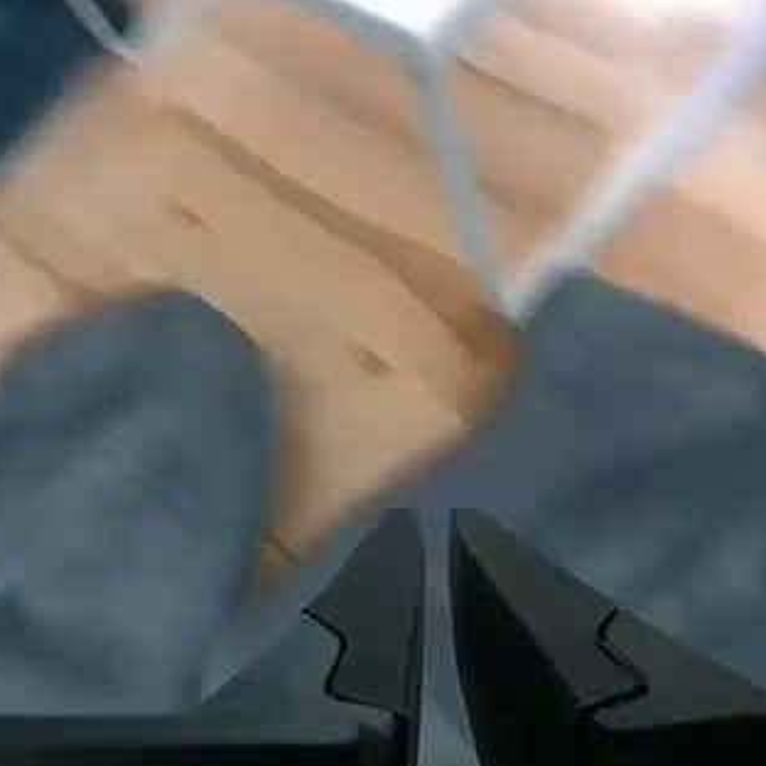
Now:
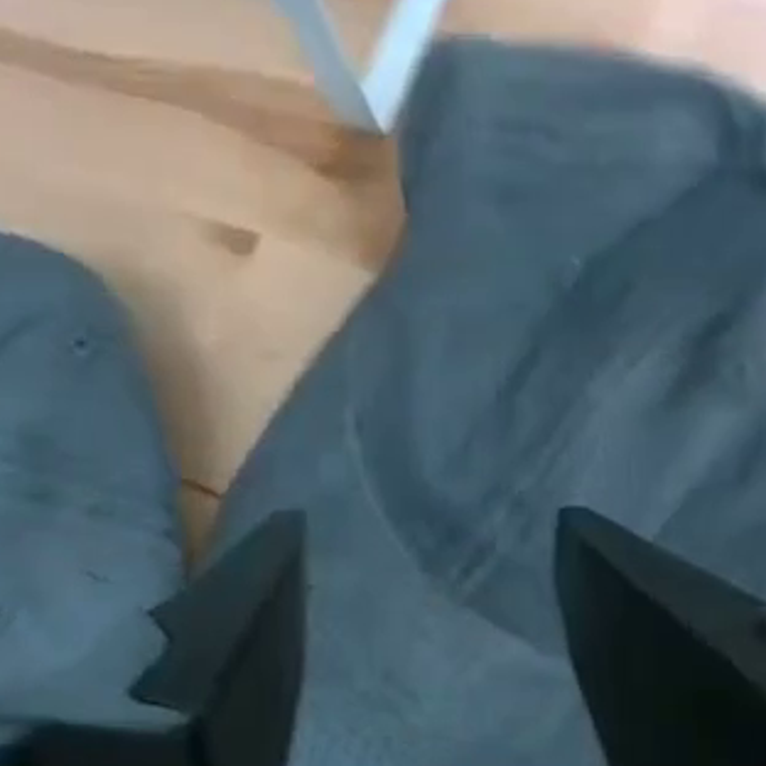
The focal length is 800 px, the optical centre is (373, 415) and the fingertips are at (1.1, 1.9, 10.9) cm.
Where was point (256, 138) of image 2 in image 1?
[418, 297]
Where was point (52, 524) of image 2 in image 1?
[162, 522]
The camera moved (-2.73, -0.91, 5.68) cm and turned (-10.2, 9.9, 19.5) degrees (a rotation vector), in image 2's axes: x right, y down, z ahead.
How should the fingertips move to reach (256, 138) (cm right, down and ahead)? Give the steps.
Same point in image 1: (418, 297)
Lens distortion: small
With the camera's turn undone = (418, 297) rotated by (10.2, -9.9, -19.5) degrees = (211, 162)
Parallax in x = 211 - 256 = -45 px
Pixels from centre = 211 - 373 = -162 px
Depth = (focal length · move right - pixels from centre · move ahead) / parallax = (800 · (-2.73) - (-162) · 5.68) / (-45) = (-2184 - (-920.16)) / (-45) = -1263.84 / (-45) = 28.1 cm
Right of the camera = (x - centre x) · depth / focal length = (256 - 373) · 28.1 / 800 = -4.1 cm
Down from the camera = (y - centre y) · depth / focal length = (138 - 415) · 28.1 / 800 = -9.7 cm
From the fingertips = (right, down, depth) - fingertips = (-4.1, -9.7, 28.1) - (1.1, 1.9, 10.9) = (-5.2, -11.6, 17.2) cm
Would closing now pinch that exact spot? no
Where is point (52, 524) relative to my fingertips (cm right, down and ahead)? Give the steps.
Same point in image 1: (162, 522)
Lens distortion: small
With the camera's turn undone = (162, 522) rotated by (10.2, -9.9, -19.5) degrees = (40, 474)
Parallax in y = 474 - 524 = -50 px
Pixels from centre = 474 - 415 = 59 px
Depth = (focal length · move down - pixels from centre · move ahead) / parallax = (800 · (-0.91) - 59 · 5.68) / (-50) = (-728 - 335.12) / (-50) = -1063.12 / (-50) = 21.3 cm
Right of the camera = (x - centre x) · depth / focal length = (52 - 373) · 21.3 / 800 = -8.5 cm
Down from the camera = (y - centre y) · depth / focal length = (524 - 415) · 21.3 / 800 = 2.9 cm
From the fingertips = (right, down, depth) - fingertips = (-8.5, 2.9, 21.3) - (1.1, 1.9, 10.9) = (-9.6, 1.0, 10.4) cm
Would closing now pinch that exact spot? no
